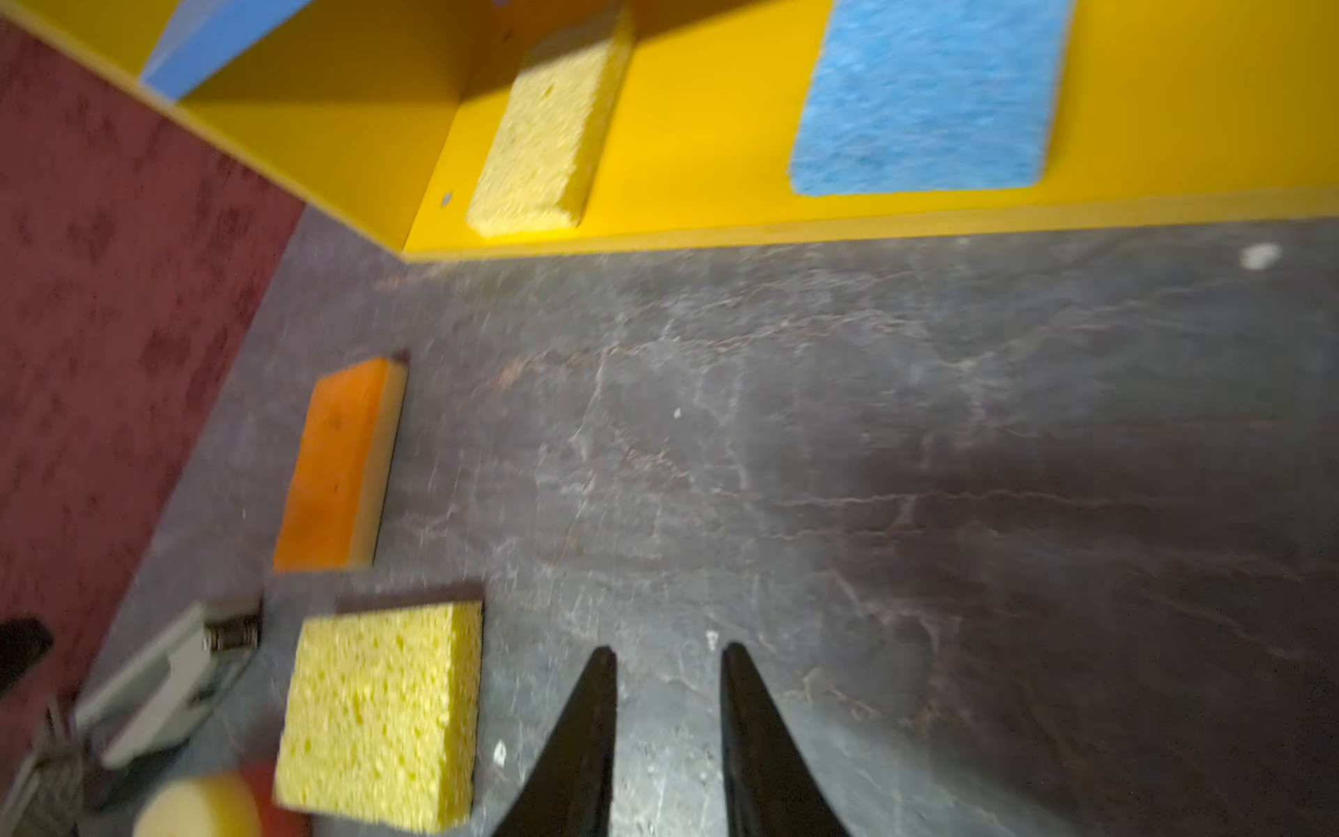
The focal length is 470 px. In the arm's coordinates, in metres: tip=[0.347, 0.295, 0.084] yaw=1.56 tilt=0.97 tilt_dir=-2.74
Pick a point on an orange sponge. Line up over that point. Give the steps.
Orange sponge: at (337, 489)
Spot straight below the gripper: (771, 656)
Error right in the image ≈ -0.237 m
Error up in the image ≈ 0.071 m
Image right, in the arm's axes = (cos(yaw), sin(yaw)) = (cos(1.56), sin(1.56)) = (0.011, 1.000)
Image up, in the arm's axes = (-sin(yaw), cos(yaw)) = (-1.000, 0.011)
Move = error right × image right + error up × image up = -0.237 × (0.011, 1.000) + 0.071 × (-1.000, 0.011) = (-0.074, -0.236) m
Goal = tip + move = (0.347, 0.295) + (-0.074, -0.236) = (0.273, 0.059) m
Distance to move = √((-0.074)² + (-0.236)²) = 0.247 m
Already lined up (within 0.02 m)? 0.247 ≥ 0.02, so no
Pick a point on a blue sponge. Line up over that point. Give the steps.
Blue sponge: at (936, 77)
Spot straight below the gripper: (771, 656)
Error right in the image ≈ 0.080 m
Error up in the image ≈ 0.164 m
Image right, in the arm's axes = (cos(yaw), sin(yaw)) = (cos(1.56), sin(1.56)) = (0.011, 1.000)
Image up, in the arm's axes = (-sin(yaw), cos(yaw)) = (-1.000, 0.011)
Move = error right × image right + error up × image up = 0.080 × (0.011, 1.000) + 0.164 × (-1.000, 0.011) = (-0.163, 0.082) m
Goal = tip + move = (0.347, 0.295) + (-0.163, 0.082) = (0.184, 0.377) m
Distance to move = √((-0.163)² + 0.082²) = 0.182 m
Already lined up (within 0.02 m)? 0.182 ≥ 0.02, so no
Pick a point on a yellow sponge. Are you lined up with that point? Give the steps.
Yellow sponge: at (383, 692)
Spot straight below the gripper: (771, 656)
Error right in the image ≈ -0.173 m
Error up in the image ≈ -0.020 m
Image right, in the arm's axes = (cos(yaw), sin(yaw)) = (cos(1.56), sin(1.56)) = (0.011, 1.000)
Image up, in the arm's axes = (-sin(yaw), cos(yaw)) = (-1.000, 0.011)
Move = error right × image right + error up × image up = -0.173 × (0.011, 1.000) + (-0.020) × (-1.000, 0.011) = (0.018, -0.173) m
Goal = tip + move = (0.347, 0.295) + (0.018, -0.173) = (0.365, 0.122) m
Distance to move = √(0.018² + (-0.173)²) = 0.174 m
Lined up (within 0.02 m)? 0.174 ≥ 0.02, so no
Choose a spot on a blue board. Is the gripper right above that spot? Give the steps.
Blue board: at (211, 30)
Spot straight below the gripper: (771, 656)
Error right in the image ≈ -0.145 m
Error up in the image ≈ 0.196 m
Image right, in the arm's axes = (cos(yaw), sin(yaw)) = (cos(1.56), sin(1.56)) = (0.011, 1.000)
Image up, in the arm's axes = (-sin(yaw), cos(yaw)) = (-1.000, 0.011)
Move = error right × image right + error up × image up = -0.145 × (0.011, 1.000) + 0.196 × (-1.000, 0.011) = (-0.198, -0.143) m
Goal = tip + move = (0.347, 0.295) + (-0.198, -0.143) = (0.149, 0.152) m
Distance to move = √((-0.198)² + (-0.143)²) = 0.244 m
Lined up (within 0.02 m)? 0.244 ≥ 0.02, so no
